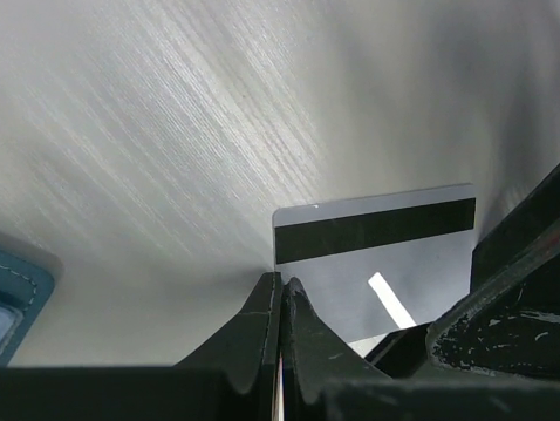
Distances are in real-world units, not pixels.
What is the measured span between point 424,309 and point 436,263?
0.019 m

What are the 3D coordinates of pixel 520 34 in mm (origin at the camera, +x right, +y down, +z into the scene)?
(91, -66, 175)

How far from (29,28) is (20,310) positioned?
0.071 meters

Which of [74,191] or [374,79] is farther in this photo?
[374,79]

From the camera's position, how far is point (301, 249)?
155 millimetres

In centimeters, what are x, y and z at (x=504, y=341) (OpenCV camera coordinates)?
(6.7, 3.9, 13.5)

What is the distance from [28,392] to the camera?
33 mm

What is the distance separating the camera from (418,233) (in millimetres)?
174

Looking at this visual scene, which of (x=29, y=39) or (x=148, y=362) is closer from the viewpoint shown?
(x=29, y=39)

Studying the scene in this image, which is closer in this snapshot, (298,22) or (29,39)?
(29,39)

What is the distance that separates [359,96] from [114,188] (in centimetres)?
8.3

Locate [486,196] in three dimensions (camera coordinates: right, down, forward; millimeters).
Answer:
(83, -6, 184)

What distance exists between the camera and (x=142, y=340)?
138 mm

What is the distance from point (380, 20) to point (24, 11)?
0.103m

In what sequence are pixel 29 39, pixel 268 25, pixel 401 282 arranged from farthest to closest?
pixel 401 282
pixel 268 25
pixel 29 39

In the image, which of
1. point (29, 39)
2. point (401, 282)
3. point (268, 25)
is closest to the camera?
point (29, 39)

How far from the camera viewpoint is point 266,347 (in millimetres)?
87

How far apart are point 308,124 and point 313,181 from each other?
0.018 metres

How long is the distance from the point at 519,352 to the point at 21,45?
15.9 cm

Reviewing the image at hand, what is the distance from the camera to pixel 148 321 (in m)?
0.138

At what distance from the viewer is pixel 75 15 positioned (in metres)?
0.116

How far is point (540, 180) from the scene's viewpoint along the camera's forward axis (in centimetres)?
19.5

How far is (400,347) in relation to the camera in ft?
0.594
